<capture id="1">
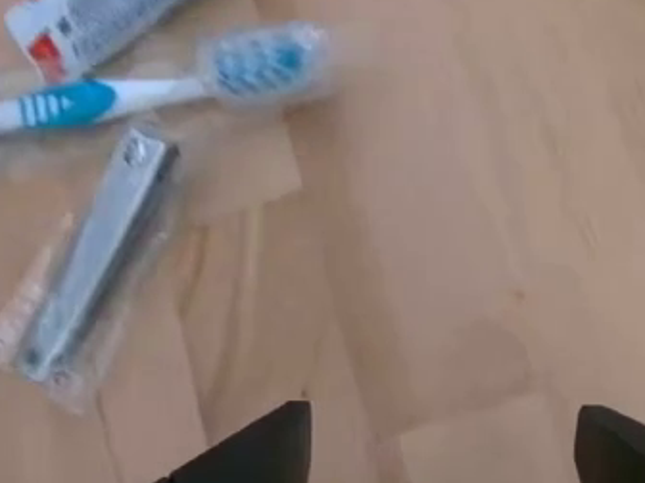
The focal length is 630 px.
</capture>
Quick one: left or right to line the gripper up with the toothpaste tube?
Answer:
Left.
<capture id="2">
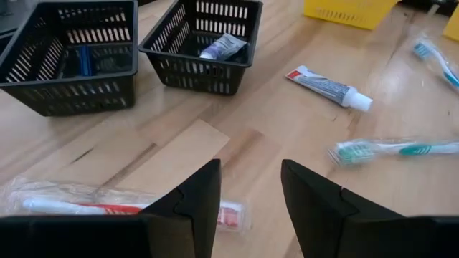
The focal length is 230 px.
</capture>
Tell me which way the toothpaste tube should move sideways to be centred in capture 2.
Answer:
Left.
